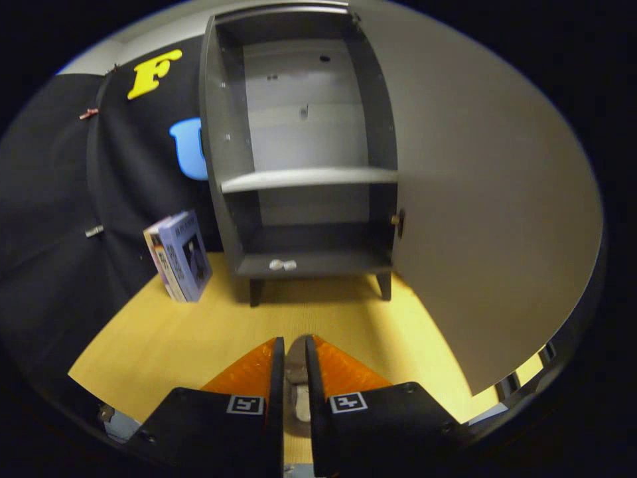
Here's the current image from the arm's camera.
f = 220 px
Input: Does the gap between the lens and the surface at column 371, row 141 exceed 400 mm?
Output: Yes.
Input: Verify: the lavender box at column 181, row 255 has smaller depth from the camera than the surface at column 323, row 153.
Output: Yes.
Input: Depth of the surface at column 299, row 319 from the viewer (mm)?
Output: 441 mm.
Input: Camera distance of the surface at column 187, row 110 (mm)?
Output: 563 mm.
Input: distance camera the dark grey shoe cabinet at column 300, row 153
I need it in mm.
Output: 612 mm.
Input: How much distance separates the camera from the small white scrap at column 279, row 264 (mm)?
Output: 449 mm.
